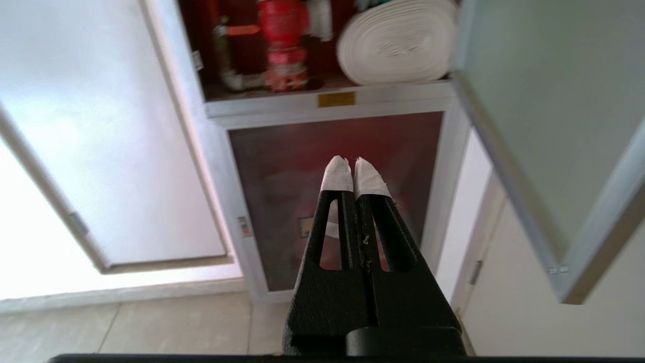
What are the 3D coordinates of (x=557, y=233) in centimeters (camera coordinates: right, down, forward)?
(25.2, 5.5, 35.7)

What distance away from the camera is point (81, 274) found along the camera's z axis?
139.2 cm

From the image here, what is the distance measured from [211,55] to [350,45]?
0.329 m

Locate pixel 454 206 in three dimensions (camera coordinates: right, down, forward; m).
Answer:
(0.394, 0.073, 1.008)

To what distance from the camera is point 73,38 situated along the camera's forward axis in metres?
0.867

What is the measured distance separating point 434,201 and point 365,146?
305 millimetres

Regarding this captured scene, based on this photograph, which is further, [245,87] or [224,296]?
[224,296]

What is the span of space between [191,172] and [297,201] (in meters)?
0.430

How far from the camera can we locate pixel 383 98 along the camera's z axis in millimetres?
790

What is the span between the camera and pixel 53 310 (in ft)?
4.832

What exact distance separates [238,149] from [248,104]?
0.132 meters

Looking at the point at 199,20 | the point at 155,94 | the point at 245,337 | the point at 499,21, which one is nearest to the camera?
the point at 499,21

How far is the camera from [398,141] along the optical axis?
2.859 feet

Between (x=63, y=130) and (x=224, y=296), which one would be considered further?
(x=224, y=296)

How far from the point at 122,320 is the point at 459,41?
163.5cm

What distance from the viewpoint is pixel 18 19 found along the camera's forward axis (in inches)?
32.82

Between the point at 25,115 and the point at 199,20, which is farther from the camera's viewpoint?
the point at 25,115

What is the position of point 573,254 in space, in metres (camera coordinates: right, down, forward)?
(0.237, 0.068, 0.313)

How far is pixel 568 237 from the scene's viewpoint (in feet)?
1.172

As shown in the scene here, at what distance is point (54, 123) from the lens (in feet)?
3.292

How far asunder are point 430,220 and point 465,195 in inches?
6.45

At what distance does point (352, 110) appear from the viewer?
79.9cm

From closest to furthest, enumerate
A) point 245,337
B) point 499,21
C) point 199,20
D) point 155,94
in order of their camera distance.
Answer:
point 499,21
point 199,20
point 155,94
point 245,337
